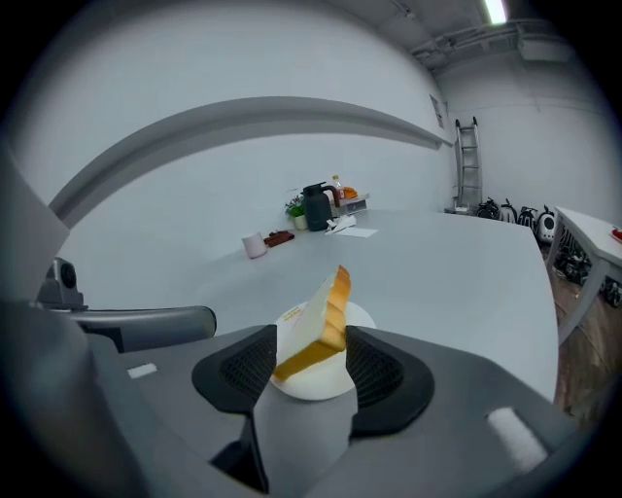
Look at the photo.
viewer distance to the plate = 12.3 centimetres
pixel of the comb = comb not visible
